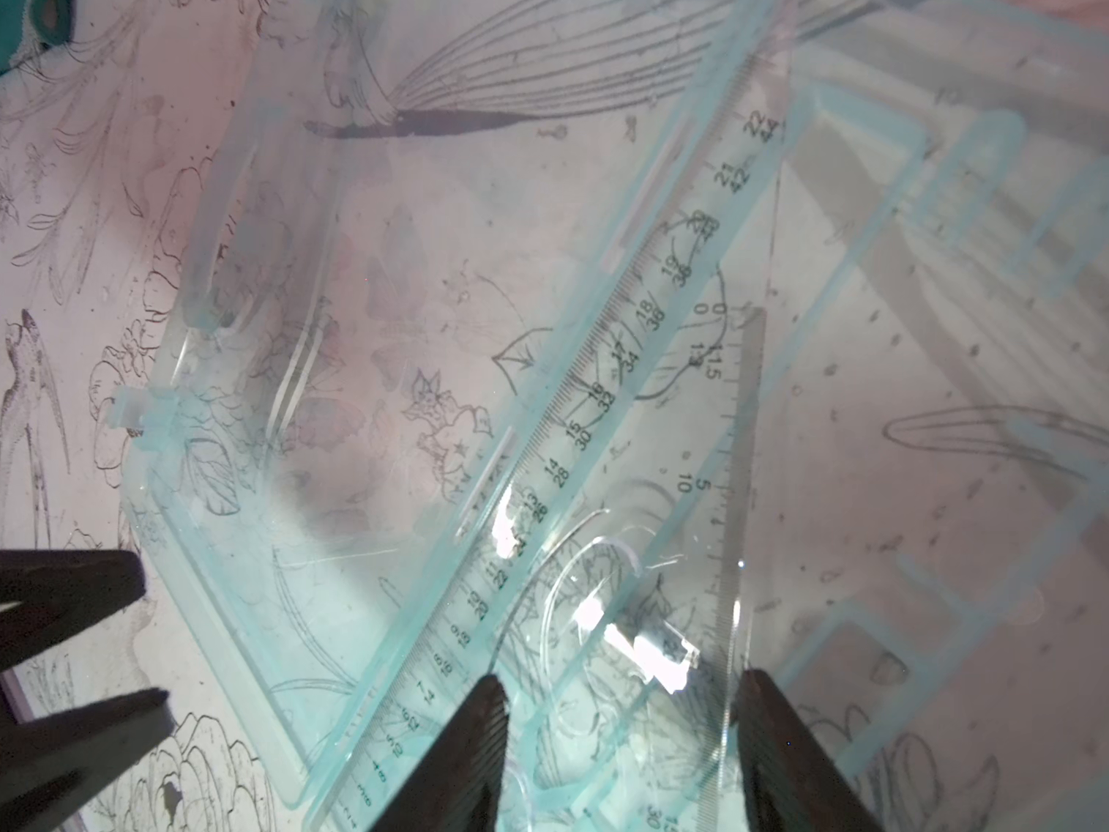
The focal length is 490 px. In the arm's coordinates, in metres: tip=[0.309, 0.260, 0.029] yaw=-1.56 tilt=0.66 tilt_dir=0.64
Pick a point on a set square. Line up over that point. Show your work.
Set square: pixel (740, 448)
Where the gripper would land: (663, 662)
Gap right in the image ≈ 0.019 m
Gap up in the image ≈ 0.047 m
Image right, in the arm's axes = (cos(yaw), sin(yaw)) = (cos(-1.56), sin(-1.56)) = (0.011, -1.000)
Image up, in the arm's axes = (-sin(yaw), cos(yaw)) = (1.000, 0.011)
Move = gap right × image right + gap up × image up = 0.019 × (0.011, -1.000) + 0.047 × (1.000, 0.011) = (0.047, -0.018) m
Target = tip + move = (0.309, 0.260) + (0.047, -0.018) = (0.356, 0.242) m
Distance to move = √(0.047² + (-0.018)²) = 0.050 m
Lined up to begin with (within 0.02 m)? 0.050 ≥ 0.02, so no
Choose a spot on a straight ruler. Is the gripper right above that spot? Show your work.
Straight ruler: pixel (615, 349)
Where the gripper would land: (663, 662)
Gap right in the image ≈ -0.011 m
Gap up in the image ≈ 0.069 m
Image right, in the arm's axes = (cos(yaw), sin(yaw)) = (cos(-1.56), sin(-1.56)) = (0.011, -1.000)
Image up, in the arm's axes = (-sin(yaw), cos(yaw)) = (1.000, 0.011)
Move = gap right × image right + gap up × image up = -0.011 × (0.011, -1.000) + 0.069 × (1.000, 0.011) = (0.069, 0.012) m
Target = tip + move = (0.309, 0.260) + (0.069, 0.012) = (0.378, 0.272) m
Distance to move = √(0.069² + 0.012²) = 0.070 m
Lined up (within 0.02 m)? 0.070 ≥ 0.02, so no
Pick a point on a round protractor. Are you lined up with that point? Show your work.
Round protractor: pixel (576, 601)
Where the gripper would land: (663, 662)
Gap right in the image ≈ -0.023 m
Gap up in the image ≈ 0.010 m
Image right, in the arm's axes = (cos(yaw), sin(yaw)) = (cos(-1.56), sin(-1.56)) = (0.011, -1.000)
Image up, in the arm's axes = (-sin(yaw), cos(yaw)) = (1.000, 0.011)
Move = gap right × image right + gap up × image up = -0.023 × (0.011, -1.000) + 0.010 × (1.000, 0.011) = (0.010, 0.023) m
Target = tip + move = (0.309, 0.260) + (0.010, 0.023) = (0.319, 0.283) m
Distance to move = √(0.010² + 0.023²) = 0.025 m
Lined up (within 0.02 m)? 0.025 ≥ 0.02, so no
